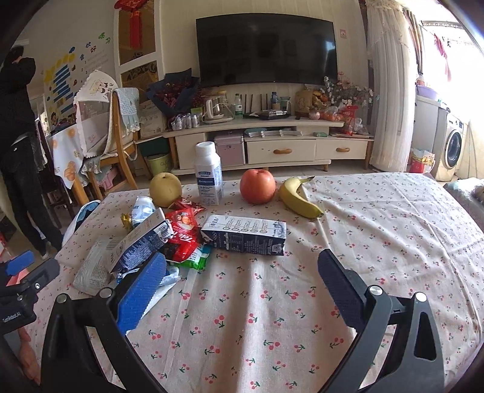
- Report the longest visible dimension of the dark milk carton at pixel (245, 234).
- 12.9 centimeters end to end.
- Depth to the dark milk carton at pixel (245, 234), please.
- Somewhere near 27.1 centimeters.
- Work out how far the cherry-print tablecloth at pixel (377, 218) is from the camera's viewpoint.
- The camera is 32.1 centimeters from the cherry-print tablecloth at pixel (377, 218).
